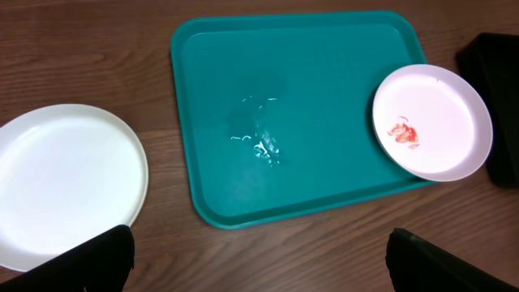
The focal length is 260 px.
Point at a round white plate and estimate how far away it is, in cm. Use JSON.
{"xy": [427, 104], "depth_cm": 42.4}
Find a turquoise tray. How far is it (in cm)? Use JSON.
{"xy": [280, 74], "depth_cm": 40.1}
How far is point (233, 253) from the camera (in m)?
0.326
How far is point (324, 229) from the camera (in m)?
0.354
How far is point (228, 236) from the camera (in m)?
0.330
